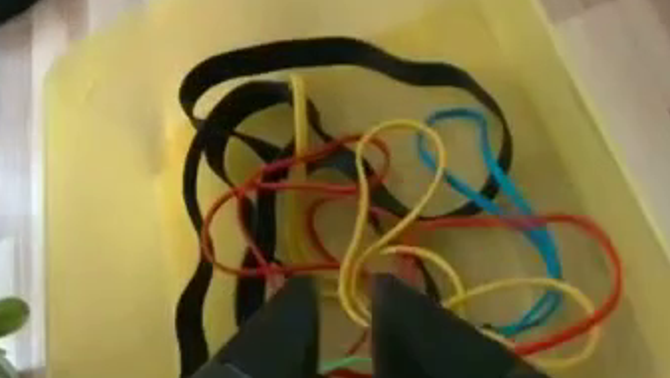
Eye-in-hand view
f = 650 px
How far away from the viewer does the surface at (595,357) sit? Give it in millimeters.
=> 204 mm
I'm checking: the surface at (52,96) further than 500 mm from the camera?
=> no
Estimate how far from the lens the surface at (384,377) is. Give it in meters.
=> 0.095 m
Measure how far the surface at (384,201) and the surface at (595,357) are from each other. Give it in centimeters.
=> 8.5 cm
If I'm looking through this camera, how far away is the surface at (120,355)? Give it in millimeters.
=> 232 mm
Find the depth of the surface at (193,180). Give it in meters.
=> 0.269 m
